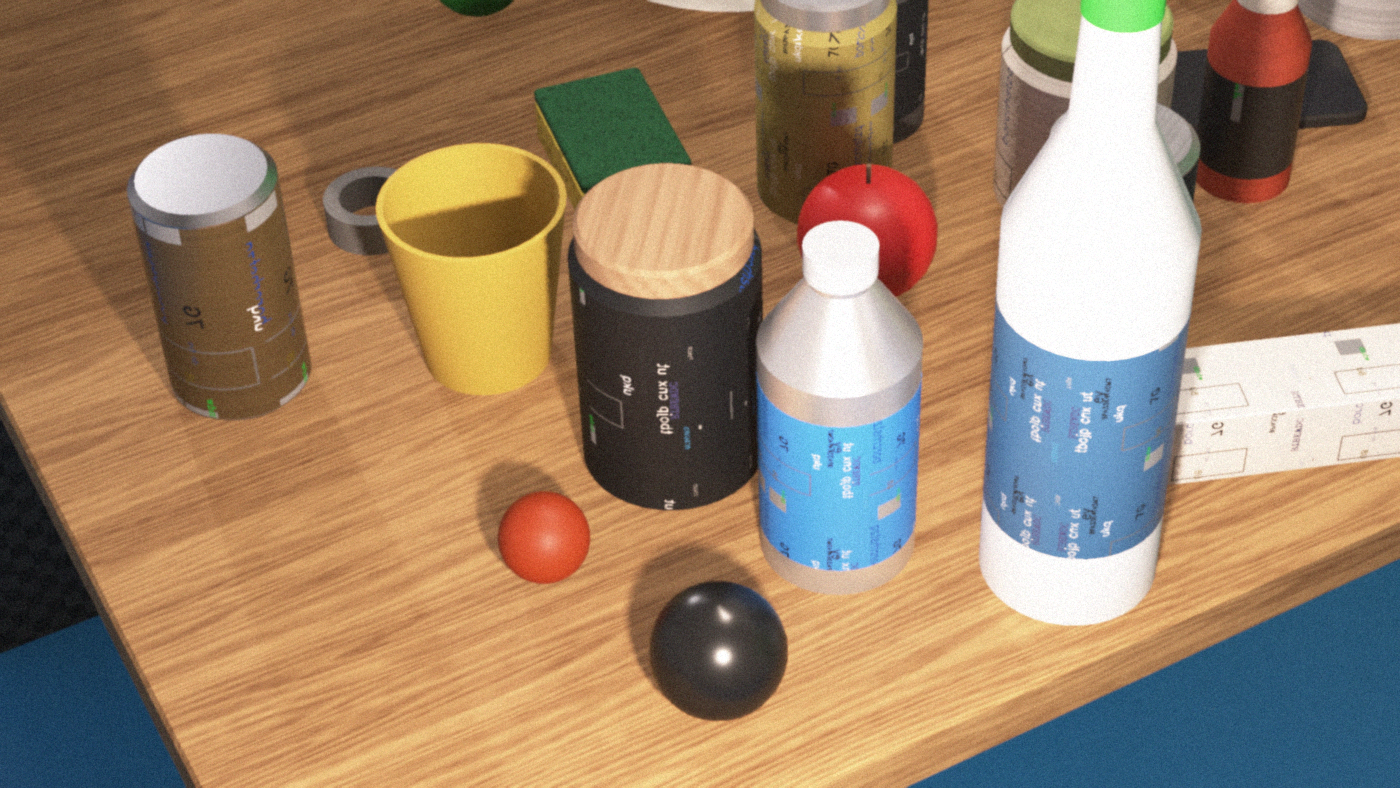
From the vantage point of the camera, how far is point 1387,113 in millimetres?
1327

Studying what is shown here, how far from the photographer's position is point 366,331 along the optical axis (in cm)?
122.2

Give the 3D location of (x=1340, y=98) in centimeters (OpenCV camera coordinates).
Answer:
(33.4, -15.4, 132.4)

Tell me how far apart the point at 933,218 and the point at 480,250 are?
21.6 cm

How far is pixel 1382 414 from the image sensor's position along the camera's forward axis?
1118 mm

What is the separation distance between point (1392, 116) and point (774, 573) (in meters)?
0.458

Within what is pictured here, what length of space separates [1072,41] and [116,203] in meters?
0.491

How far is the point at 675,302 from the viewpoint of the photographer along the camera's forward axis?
104.3cm

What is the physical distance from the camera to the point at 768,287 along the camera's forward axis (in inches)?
48.73

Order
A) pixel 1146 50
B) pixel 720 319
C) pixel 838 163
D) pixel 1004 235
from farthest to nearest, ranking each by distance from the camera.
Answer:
pixel 838 163, pixel 720 319, pixel 1004 235, pixel 1146 50

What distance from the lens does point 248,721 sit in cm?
104.4

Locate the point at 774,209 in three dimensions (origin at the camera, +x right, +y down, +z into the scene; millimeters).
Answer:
(37, -92, 1269)

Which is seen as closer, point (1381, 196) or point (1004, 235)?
point (1004, 235)

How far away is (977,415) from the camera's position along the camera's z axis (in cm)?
116.7

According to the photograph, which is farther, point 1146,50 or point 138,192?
point 138,192

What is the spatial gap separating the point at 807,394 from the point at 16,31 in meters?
0.622

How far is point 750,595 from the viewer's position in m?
1.018

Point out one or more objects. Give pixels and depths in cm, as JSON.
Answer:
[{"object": "jar", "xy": [667, 335], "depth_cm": 104.9}, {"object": "can", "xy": [221, 275], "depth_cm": 111.5}]
